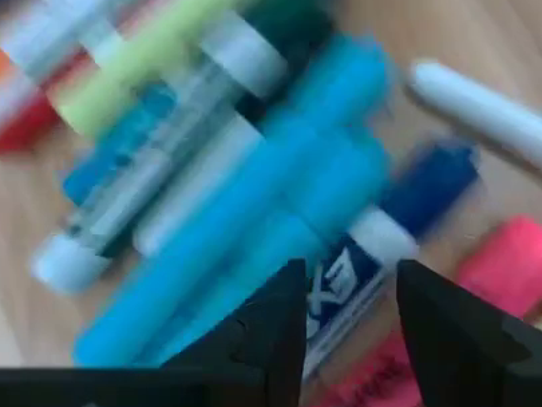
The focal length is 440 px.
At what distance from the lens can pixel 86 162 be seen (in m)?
0.134

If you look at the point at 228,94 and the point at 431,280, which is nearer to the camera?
the point at 431,280

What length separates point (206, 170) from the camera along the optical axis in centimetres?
12.6

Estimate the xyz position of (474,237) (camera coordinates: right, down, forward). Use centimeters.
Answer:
(5.6, 0.9, 11.5)

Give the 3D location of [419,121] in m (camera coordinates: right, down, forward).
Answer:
(0.043, -0.024, 0.121)

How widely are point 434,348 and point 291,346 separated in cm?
2.7

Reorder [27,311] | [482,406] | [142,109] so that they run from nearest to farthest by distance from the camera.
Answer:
[482,406]
[142,109]
[27,311]

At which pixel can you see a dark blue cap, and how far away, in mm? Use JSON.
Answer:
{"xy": [396, 217], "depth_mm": 110}

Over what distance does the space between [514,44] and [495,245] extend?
58 millimetres

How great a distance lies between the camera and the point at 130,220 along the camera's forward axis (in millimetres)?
132

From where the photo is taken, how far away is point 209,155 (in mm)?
127

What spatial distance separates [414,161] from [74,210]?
0.358 feet

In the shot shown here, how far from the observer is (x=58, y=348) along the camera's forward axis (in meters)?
0.146

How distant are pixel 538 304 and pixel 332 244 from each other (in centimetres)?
5.6

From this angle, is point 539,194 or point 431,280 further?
point 539,194

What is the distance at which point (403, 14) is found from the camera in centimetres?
12.5

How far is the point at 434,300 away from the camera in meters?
0.078

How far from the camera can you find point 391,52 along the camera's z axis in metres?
0.125
